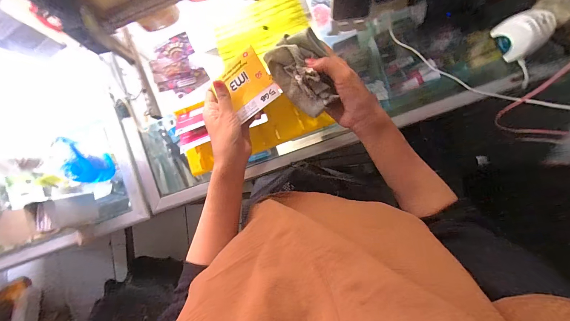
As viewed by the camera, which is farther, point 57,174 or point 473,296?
point 57,174

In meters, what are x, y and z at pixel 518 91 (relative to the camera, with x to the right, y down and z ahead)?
(0.510, -0.150, 0.568)

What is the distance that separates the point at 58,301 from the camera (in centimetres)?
148.8

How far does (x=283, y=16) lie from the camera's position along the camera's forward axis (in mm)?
562

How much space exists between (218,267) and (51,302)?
1.853m

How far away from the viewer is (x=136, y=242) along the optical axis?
1463 mm

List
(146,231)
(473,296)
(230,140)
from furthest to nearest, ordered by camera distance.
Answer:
(146,231) > (230,140) > (473,296)

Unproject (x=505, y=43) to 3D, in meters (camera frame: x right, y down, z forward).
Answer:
(0.461, -0.244, 0.545)

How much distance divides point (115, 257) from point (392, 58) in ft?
5.567

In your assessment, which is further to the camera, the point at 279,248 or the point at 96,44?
the point at 96,44

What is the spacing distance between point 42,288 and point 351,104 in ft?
6.619

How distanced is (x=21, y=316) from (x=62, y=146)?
1551mm

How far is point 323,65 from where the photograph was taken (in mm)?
339

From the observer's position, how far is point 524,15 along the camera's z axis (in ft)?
1.639

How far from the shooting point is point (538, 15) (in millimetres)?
480

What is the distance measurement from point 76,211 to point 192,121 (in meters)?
0.288

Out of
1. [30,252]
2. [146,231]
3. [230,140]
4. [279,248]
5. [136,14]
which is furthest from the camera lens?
[146,231]

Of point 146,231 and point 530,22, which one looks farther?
point 146,231

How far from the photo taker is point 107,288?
1.006 m

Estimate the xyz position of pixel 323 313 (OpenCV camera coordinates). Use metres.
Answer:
(0.028, 0.109, 0.186)

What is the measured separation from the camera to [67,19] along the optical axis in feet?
1.204

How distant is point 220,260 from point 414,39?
2.189 feet

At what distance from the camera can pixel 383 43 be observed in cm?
67.0
